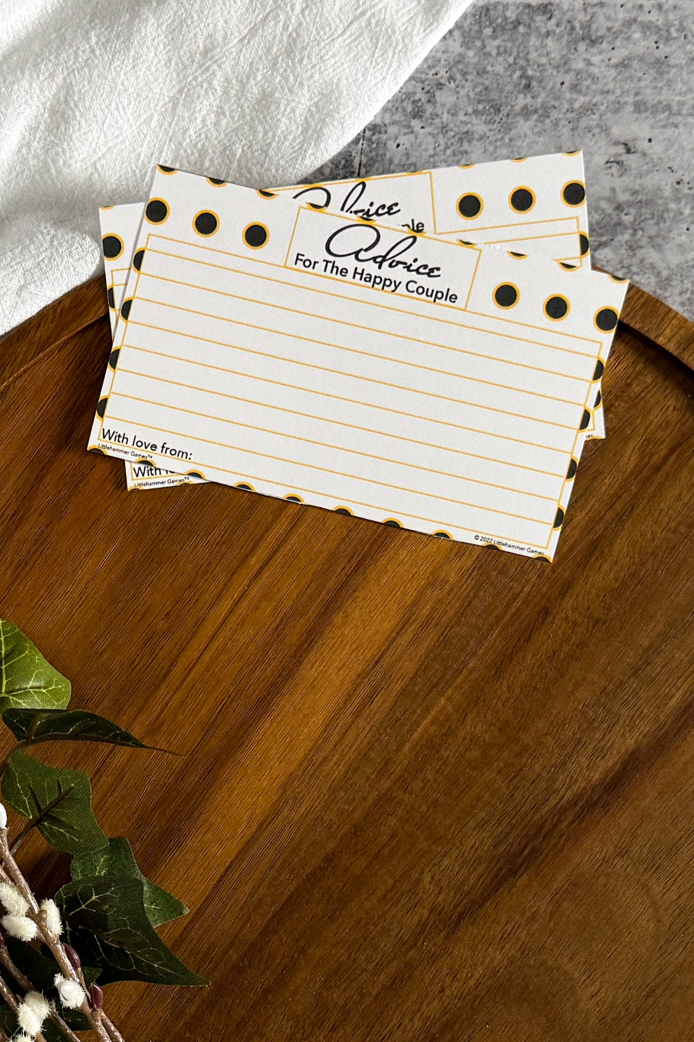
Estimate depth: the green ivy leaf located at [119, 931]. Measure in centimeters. 25.8 cm.
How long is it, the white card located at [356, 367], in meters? 0.132 m.
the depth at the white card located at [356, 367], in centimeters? 29.7 cm.
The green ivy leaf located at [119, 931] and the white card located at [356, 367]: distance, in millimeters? 158 mm.
